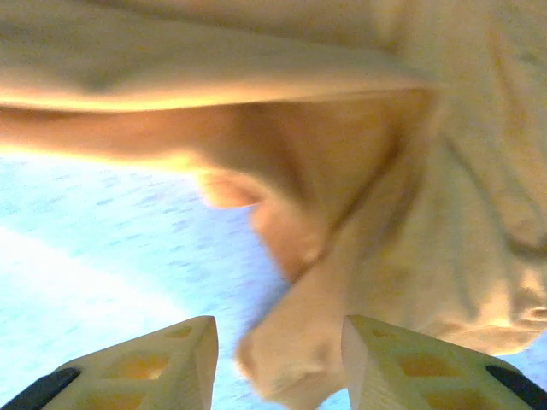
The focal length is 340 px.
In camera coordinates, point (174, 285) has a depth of 17.6 centimetres.
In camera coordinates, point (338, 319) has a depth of 19.0 centimetres.
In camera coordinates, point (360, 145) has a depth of 17.3 centimetres.
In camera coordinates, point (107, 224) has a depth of 16.5 centimetres.
